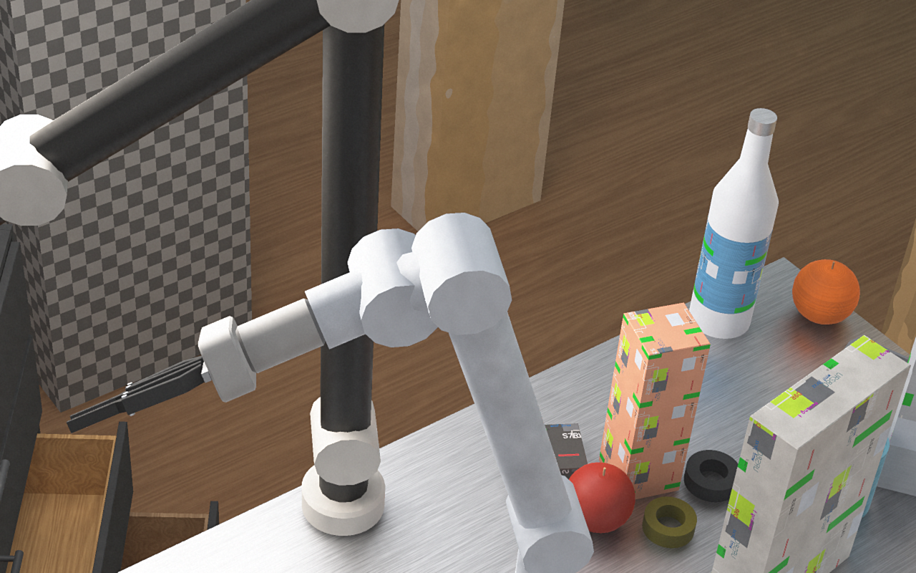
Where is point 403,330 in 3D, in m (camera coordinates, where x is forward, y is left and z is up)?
(1.411, 0.045, -0.036)

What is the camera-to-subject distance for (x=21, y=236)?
297.1cm

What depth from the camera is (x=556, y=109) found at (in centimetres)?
401.8

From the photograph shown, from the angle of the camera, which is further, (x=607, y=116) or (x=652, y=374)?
(x=607, y=116)

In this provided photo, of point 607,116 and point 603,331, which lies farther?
point 607,116

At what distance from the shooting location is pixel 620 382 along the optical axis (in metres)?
1.800

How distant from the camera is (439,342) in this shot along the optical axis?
3.378 metres

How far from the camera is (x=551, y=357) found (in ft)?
11.039

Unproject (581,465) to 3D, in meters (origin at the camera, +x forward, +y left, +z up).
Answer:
(1.857, -0.134, -0.194)

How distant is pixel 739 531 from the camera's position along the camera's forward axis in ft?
5.416

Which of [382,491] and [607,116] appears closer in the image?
[382,491]

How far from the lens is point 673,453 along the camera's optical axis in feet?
6.000

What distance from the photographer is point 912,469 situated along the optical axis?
1868 mm

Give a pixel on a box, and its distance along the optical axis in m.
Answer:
[654, 397], 1.758 m

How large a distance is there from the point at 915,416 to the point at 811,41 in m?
2.644

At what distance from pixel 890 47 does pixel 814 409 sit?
115.66 inches

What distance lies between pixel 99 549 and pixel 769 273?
95.8 centimetres

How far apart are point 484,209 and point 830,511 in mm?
2008
